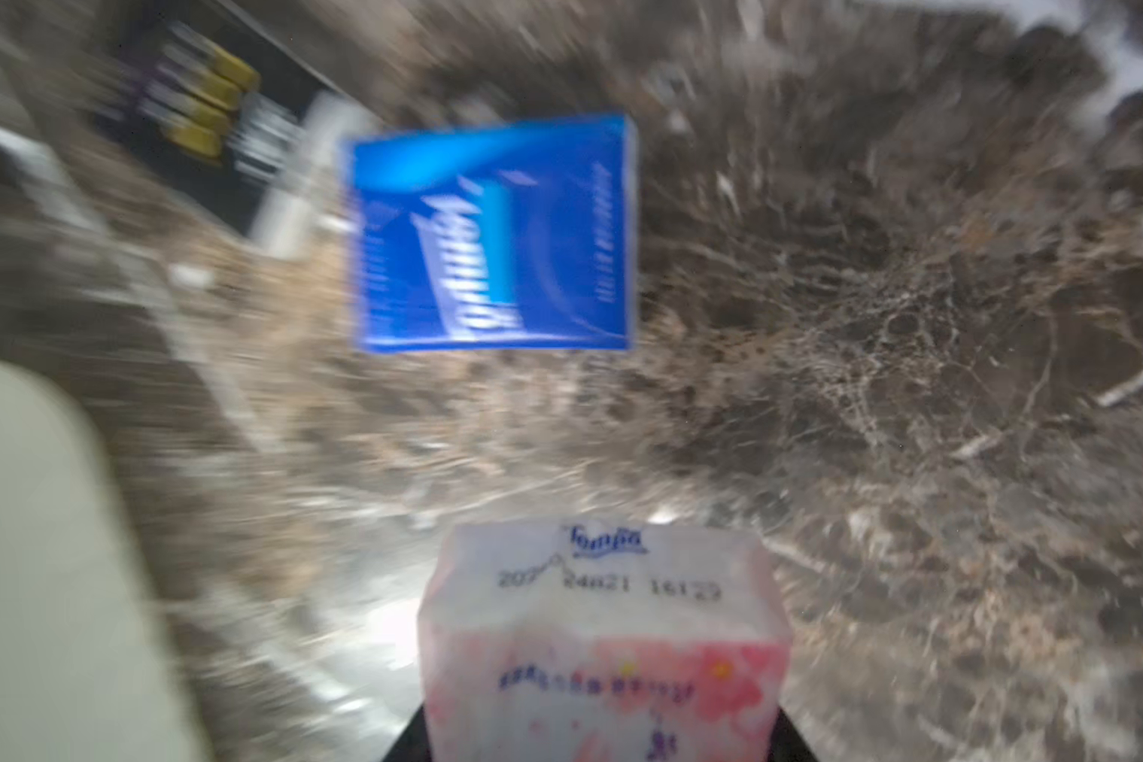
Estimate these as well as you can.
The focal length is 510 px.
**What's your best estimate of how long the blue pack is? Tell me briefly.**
2.9 inches, roughly.

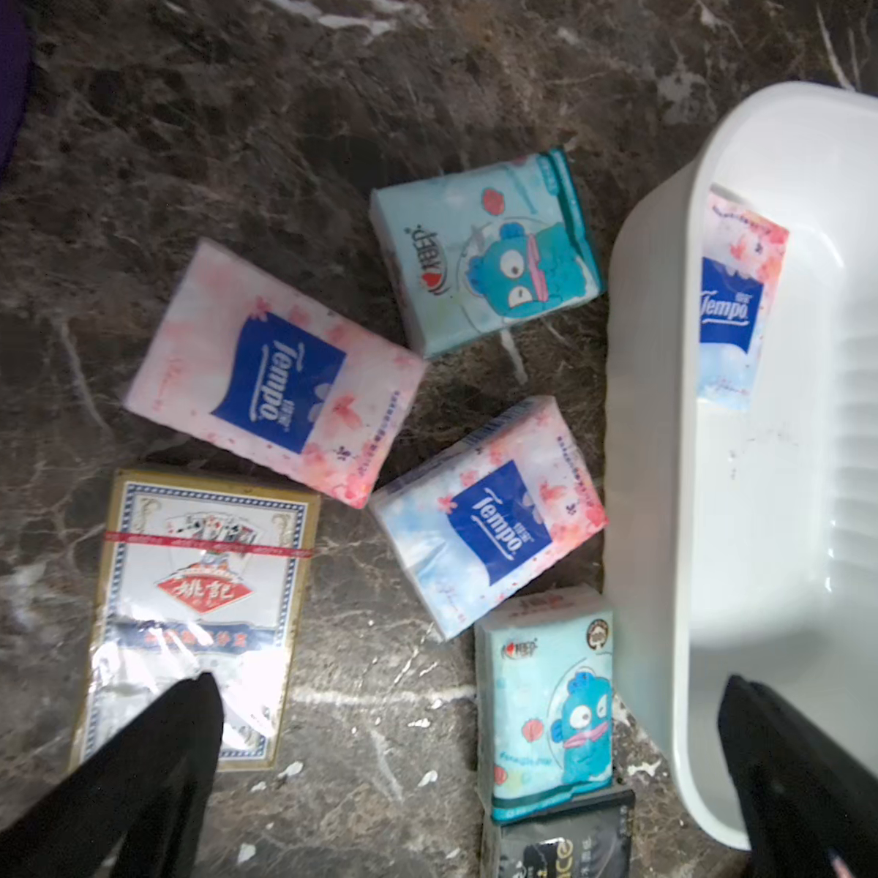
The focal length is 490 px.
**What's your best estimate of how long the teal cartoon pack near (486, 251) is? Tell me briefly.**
2.8 inches, roughly.

